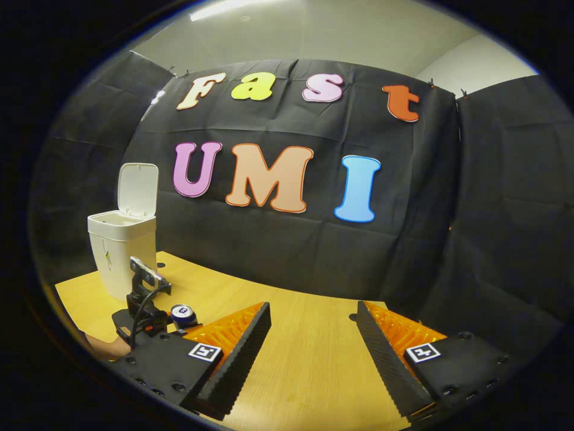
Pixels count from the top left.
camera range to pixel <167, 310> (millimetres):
443
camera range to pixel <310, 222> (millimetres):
784
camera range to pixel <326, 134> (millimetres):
772
